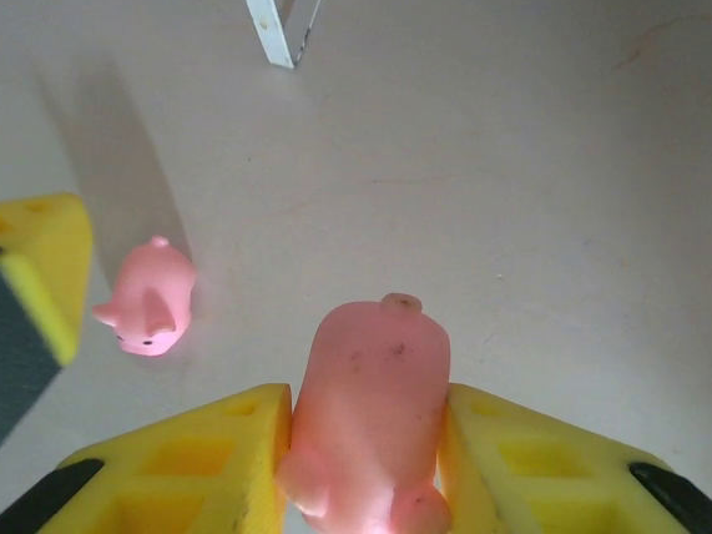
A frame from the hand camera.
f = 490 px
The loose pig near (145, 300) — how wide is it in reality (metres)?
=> 0.040 m
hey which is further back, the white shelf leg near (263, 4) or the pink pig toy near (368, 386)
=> the white shelf leg
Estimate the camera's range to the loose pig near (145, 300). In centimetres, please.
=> 18.9 cm
